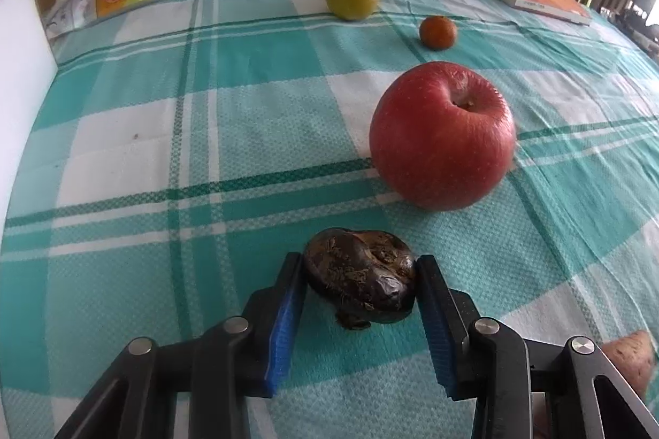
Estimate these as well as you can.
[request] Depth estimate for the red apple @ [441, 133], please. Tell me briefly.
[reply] The red apple @ [441, 133] lies at roughly 0.121 metres from the camera.
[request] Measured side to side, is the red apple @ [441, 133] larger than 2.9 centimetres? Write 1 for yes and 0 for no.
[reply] 1
